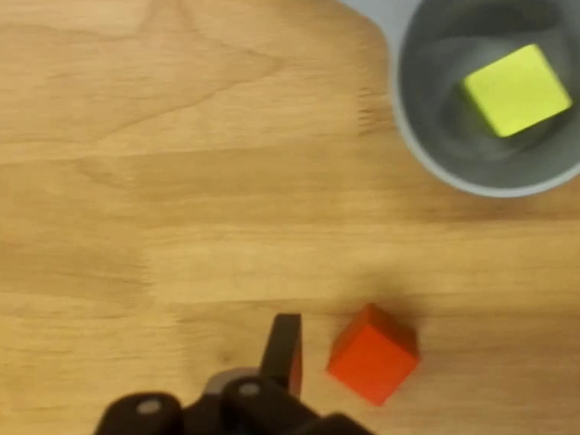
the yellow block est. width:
1.2 in.
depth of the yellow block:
8.5 in.
